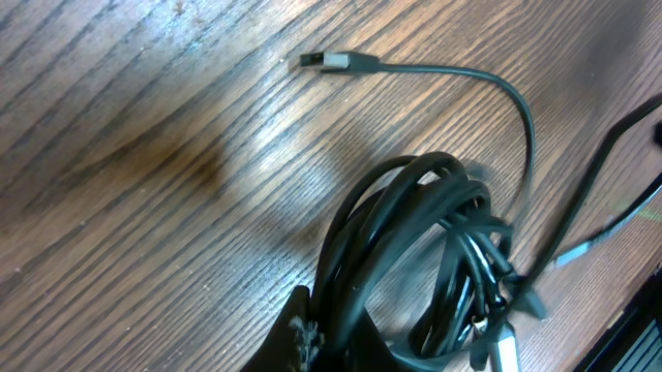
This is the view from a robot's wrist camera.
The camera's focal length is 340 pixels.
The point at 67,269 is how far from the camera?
In this image, the depth of the point at 67,269 is roughly 0.117 metres.
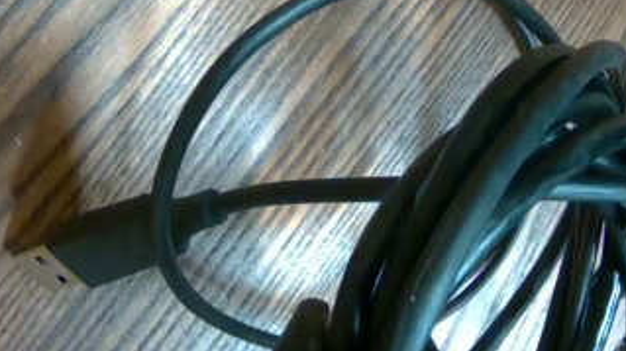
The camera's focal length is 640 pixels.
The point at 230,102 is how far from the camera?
In this image, the depth of the point at 230,102 is roughly 0.152 metres.
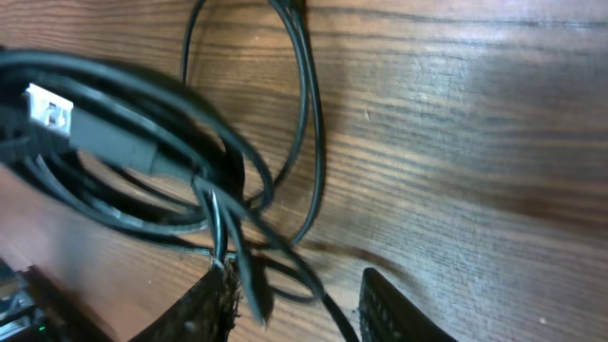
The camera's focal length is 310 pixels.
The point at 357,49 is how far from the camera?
In this image, the depth of the point at 357,49 is roughly 0.125 metres.
